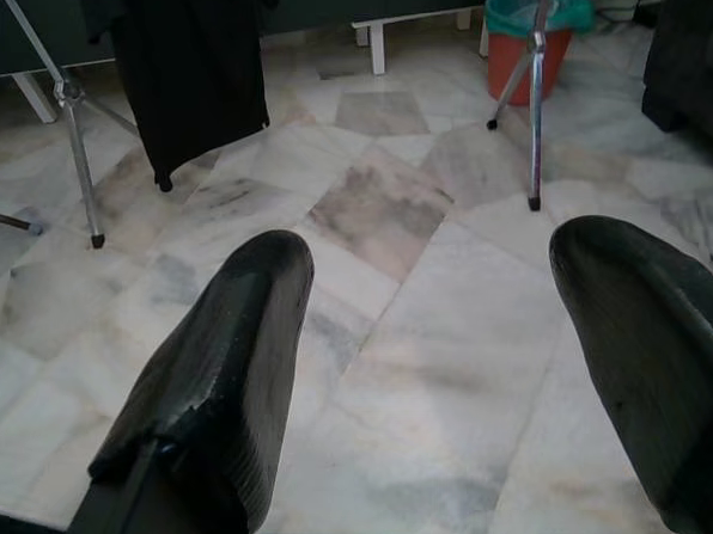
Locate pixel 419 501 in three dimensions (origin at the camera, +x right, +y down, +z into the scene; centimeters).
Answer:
(10.0, 37.2, 77.2)

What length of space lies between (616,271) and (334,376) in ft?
2.845

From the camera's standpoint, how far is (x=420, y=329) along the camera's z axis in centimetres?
96.9

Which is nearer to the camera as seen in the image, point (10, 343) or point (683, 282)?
point (683, 282)

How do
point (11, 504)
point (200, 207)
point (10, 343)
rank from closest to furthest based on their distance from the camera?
1. point (11, 504)
2. point (10, 343)
3. point (200, 207)

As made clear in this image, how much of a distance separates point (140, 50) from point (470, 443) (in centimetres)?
98.0

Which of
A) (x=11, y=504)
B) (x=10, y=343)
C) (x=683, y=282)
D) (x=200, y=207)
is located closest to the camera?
(x=683, y=282)

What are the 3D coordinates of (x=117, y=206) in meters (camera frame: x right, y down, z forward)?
(-0.640, -0.163, 1.287)

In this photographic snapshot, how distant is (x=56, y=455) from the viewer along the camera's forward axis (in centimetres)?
85.8

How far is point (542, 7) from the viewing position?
993 mm

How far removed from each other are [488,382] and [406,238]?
38.9cm

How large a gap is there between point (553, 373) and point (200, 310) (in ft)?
3.042

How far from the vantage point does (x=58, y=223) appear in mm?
1259

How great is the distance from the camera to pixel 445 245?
1.106 metres

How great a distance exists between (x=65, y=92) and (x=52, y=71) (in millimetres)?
49

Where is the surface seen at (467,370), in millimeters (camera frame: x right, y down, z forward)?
(207, 194, 906)

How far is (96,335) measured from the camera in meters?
1.014

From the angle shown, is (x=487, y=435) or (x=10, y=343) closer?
(x=487, y=435)

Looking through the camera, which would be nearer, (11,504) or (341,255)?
(11,504)

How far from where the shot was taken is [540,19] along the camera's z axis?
1011mm

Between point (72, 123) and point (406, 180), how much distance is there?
2.664 ft

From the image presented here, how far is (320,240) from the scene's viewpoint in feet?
3.760

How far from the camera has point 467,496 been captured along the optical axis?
773 mm
